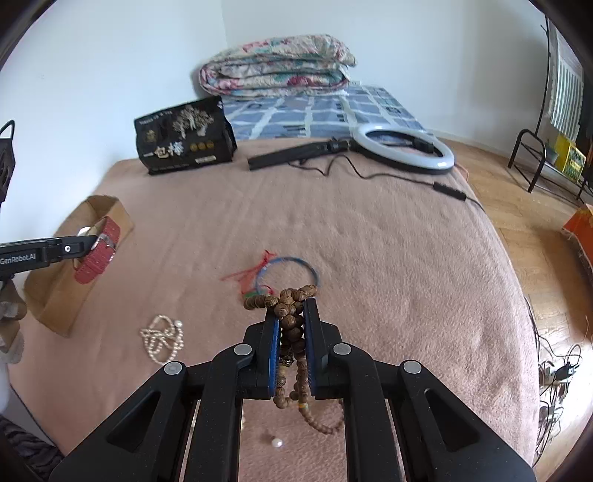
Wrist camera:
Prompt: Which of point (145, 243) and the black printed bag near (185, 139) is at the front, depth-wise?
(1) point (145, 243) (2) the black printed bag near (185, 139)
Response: (1)

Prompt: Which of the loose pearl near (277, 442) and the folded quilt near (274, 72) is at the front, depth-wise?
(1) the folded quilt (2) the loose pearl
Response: (2)

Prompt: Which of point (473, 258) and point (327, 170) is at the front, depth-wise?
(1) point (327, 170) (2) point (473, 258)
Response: (2)

